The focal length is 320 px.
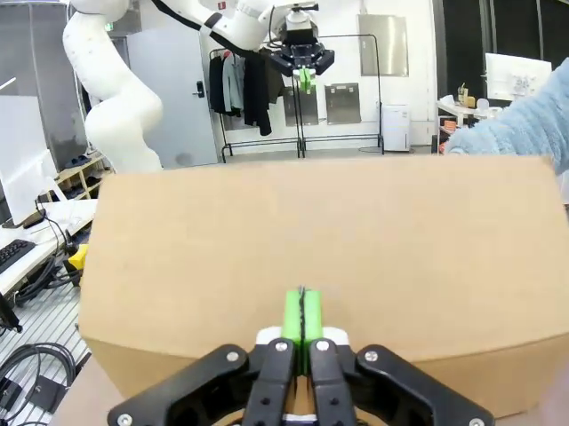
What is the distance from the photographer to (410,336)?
6.14 inches

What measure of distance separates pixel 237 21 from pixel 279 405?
2.493ft

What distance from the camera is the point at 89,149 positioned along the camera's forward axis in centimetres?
293.8

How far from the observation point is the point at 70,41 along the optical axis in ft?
1.662

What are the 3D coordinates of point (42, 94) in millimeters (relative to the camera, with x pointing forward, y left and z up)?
(2239, 2340, 1221)

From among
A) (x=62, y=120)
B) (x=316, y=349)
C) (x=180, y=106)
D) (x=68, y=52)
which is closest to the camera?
(x=316, y=349)

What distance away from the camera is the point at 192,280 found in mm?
183

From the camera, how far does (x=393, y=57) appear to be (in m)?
3.400

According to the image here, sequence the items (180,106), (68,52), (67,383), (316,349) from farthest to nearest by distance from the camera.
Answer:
1. (180,106)
2. (68,52)
3. (67,383)
4. (316,349)

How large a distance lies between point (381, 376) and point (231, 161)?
4.174m

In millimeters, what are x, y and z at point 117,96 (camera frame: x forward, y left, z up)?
(595, 368, 275)

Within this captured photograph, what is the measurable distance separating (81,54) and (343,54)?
357.0 cm

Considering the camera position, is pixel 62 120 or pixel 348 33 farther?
pixel 348 33

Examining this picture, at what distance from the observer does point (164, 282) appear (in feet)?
0.605

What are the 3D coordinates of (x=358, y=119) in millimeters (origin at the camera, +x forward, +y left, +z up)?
(3833, -945, 1295)

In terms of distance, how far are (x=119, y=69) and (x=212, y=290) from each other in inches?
25.31

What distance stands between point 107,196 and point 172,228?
62mm

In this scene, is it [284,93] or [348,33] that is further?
[284,93]

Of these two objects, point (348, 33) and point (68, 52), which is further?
point (348, 33)

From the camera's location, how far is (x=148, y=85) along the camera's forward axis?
11.901 ft

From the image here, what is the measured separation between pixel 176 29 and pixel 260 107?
1521 mm

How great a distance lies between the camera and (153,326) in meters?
0.177

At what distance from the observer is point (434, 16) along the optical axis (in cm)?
307.4
